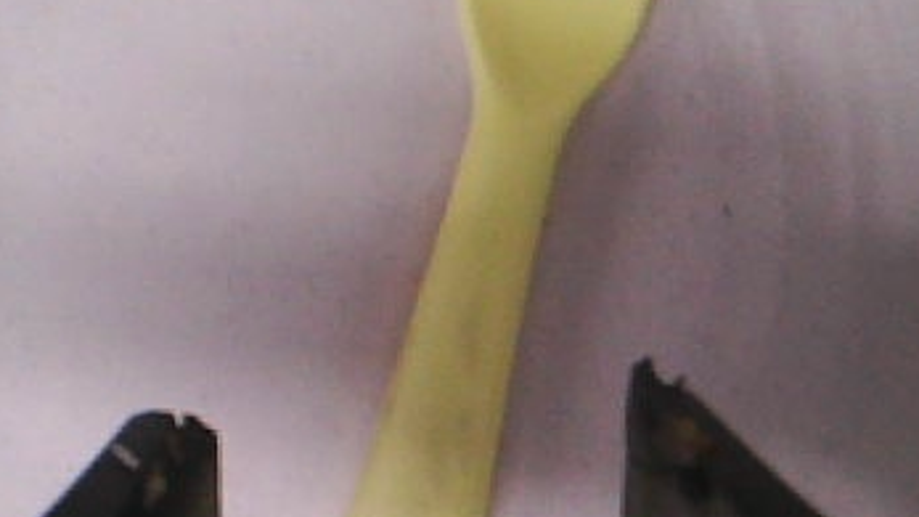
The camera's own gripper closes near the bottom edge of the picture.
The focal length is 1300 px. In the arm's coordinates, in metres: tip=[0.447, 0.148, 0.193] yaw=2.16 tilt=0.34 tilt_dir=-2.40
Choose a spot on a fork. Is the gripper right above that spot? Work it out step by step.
Fork: at (496, 231)
Going straight down, the gripper lands at: (442, 373)
Offset right in the picture ~ 0.008 m
Offset up in the picture ~ 0.019 m
Picture right, in the arm's axes = (cos(yaw), sin(yaw)) = (cos(2.16), sin(2.16)) = (-0.556, 0.831)
Picture up, in the arm's axes = (-sin(yaw), cos(yaw)) = (-0.831, -0.556)
Move = offset right * picture right + offset up * picture up = 0.008 * (-0.556, 0.831) + 0.019 * (-0.831, -0.556) = (-0.020, -0.004) m
Goal = tip + move = (0.447, 0.148) + (-0.020, -0.004) = (0.427, 0.144) m
Length of the move = sqrt((-0.020)**2 + (-0.004)**2) = 0.02040 m
Lined up (within 0.02 m)? 0.02040 >= 0.02, so no
